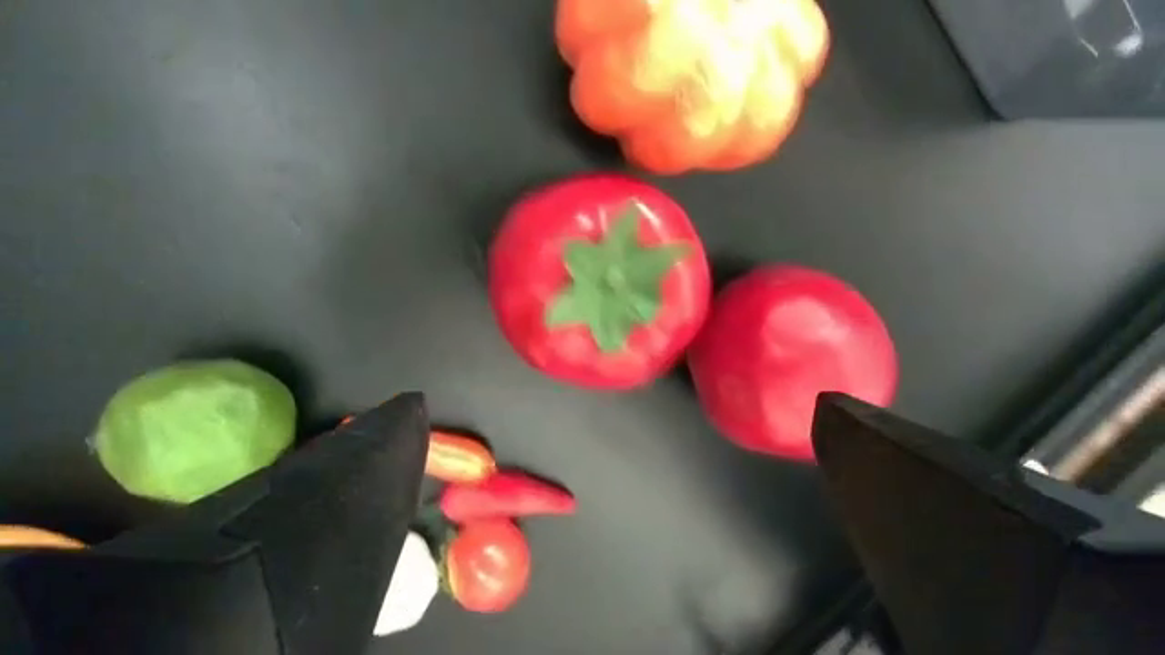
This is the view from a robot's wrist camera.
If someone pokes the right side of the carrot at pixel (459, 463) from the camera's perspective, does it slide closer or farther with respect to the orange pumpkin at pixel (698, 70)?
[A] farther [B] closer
[A]
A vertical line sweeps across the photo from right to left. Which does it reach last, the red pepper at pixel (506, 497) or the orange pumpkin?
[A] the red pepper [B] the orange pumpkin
[A]
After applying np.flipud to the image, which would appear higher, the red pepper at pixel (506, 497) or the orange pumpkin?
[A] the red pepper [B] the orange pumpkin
[A]
